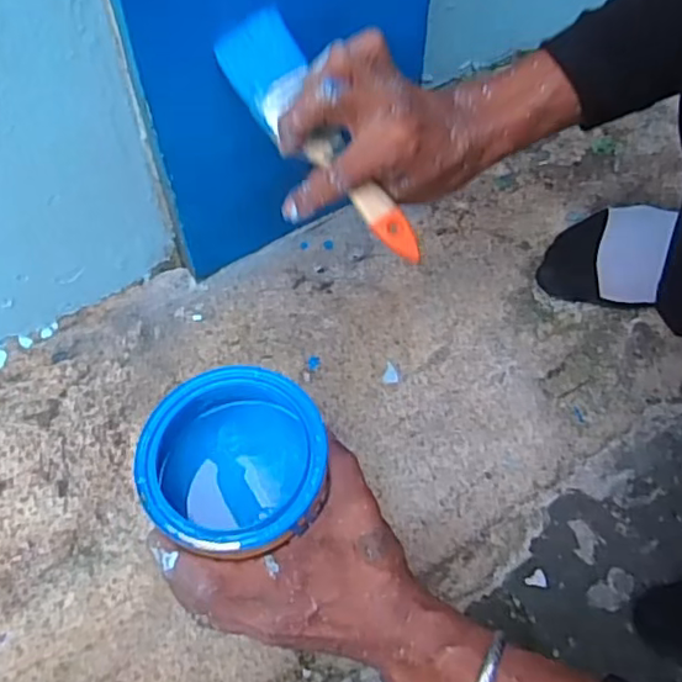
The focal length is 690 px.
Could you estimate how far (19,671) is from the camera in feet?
1.571

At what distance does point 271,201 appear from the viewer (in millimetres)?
608

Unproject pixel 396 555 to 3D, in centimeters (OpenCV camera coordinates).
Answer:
(3.4, 12.8, 43.9)

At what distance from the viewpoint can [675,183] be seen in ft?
2.244

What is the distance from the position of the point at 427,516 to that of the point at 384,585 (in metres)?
0.123

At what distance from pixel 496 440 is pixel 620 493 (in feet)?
0.340

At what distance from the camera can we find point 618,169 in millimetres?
698

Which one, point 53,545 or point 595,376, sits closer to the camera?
point 53,545

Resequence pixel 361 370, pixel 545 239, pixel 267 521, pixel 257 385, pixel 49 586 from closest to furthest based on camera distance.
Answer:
pixel 267 521, pixel 257 385, pixel 49 586, pixel 361 370, pixel 545 239

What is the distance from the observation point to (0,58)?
38.9 centimetres

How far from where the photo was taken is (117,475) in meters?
0.544

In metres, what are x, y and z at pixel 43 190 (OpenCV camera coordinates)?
(-0.210, -0.107, 0.483)

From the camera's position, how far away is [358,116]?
408 millimetres

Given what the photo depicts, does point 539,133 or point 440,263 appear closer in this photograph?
point 539,133

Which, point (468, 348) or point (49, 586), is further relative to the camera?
point (468, 348)

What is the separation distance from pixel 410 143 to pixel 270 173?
225 mm

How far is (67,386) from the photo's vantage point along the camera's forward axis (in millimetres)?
581

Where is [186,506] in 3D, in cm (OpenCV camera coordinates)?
(-8.6, 9.1, 40.2)

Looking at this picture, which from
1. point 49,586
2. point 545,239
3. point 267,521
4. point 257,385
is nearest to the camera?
point 267,521

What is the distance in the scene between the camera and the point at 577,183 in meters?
0.687

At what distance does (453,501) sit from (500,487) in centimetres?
4.0

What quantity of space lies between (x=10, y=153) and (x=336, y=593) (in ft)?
1.125

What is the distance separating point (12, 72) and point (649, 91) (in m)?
0.403
